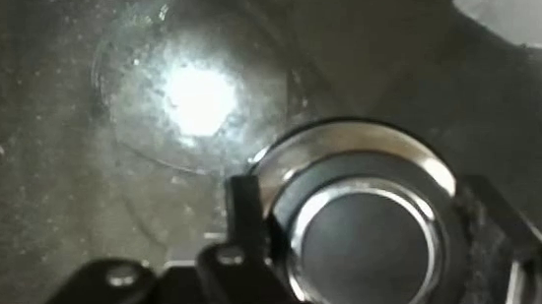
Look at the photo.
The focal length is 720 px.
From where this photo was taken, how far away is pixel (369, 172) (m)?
0.160 meters
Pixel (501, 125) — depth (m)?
0.244 meters
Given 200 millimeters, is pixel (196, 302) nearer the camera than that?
Yep
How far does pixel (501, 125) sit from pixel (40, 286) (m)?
0.161 meters
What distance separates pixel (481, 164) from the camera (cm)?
24.8 centimeters
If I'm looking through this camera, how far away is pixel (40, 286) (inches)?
9.1 inches
